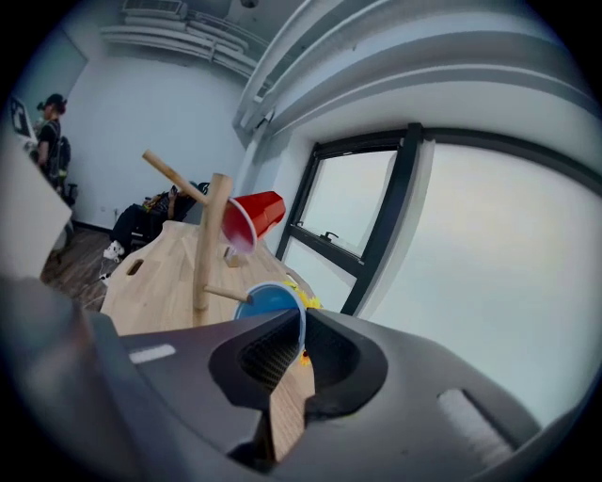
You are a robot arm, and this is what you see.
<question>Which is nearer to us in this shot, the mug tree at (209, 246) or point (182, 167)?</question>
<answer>the mug tree at (209, 246)</answer>
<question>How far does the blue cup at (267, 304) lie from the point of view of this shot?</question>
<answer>about 12.9 cm</answer>
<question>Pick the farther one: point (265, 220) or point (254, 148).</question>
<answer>point (254, 148)</answer>
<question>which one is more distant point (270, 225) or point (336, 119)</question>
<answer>point (336, 119)</answer>
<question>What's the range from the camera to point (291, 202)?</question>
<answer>about 135.7 cm</answer>
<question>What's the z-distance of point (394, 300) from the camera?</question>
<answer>about 63.8 cm</answer>
